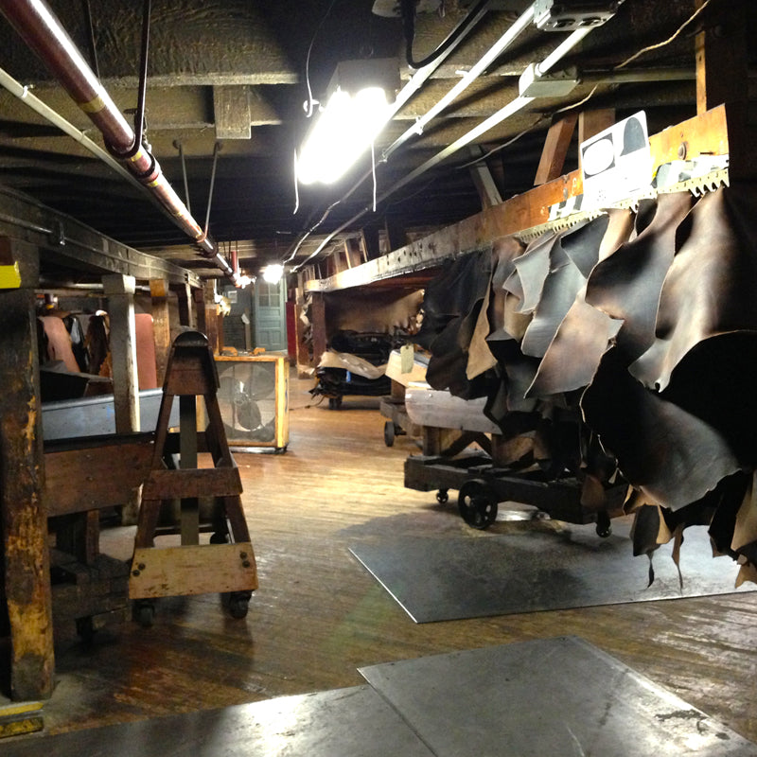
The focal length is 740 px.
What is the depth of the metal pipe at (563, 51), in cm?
273.8
